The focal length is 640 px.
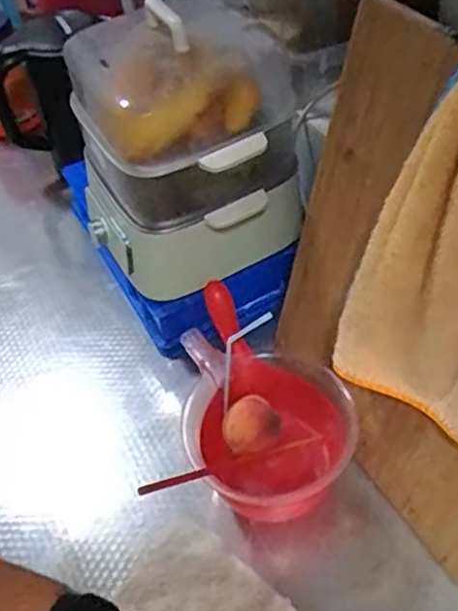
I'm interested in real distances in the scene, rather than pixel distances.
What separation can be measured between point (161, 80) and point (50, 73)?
1.511 feet

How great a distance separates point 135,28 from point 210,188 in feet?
0.60

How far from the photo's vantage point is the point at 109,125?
2.024 feet

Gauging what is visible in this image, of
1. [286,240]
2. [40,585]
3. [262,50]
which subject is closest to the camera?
[40,585]

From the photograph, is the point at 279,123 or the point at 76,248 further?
the point at 76,248

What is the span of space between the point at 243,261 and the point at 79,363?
0.842 ft

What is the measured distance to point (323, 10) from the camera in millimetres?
762

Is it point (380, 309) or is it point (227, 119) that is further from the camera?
point (227, 119)

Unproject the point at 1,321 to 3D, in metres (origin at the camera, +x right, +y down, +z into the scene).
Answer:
(-0.326, 0.022, 0.923)

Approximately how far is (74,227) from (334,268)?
1.867 feet

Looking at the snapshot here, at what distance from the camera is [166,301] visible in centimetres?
78.1

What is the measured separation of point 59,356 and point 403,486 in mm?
465

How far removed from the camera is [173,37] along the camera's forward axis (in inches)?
24.33

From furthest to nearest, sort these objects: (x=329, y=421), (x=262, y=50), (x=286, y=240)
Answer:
(x=286, y=240) > (x=329, y=421) > (x=262, y=50)

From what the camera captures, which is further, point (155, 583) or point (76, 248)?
point (76, 248)

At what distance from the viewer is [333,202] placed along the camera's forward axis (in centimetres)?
61.4

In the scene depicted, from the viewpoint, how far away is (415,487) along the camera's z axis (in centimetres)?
63.2

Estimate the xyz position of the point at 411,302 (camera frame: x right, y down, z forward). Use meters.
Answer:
(0.151, -0.003, 0.525)

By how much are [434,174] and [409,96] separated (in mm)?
99

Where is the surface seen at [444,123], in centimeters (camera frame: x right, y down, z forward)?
(14.5, -12.2, 42.0)

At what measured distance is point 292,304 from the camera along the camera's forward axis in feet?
2.37

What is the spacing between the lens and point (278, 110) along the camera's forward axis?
66.5 centimetres

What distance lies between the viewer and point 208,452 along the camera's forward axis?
68.6 cm
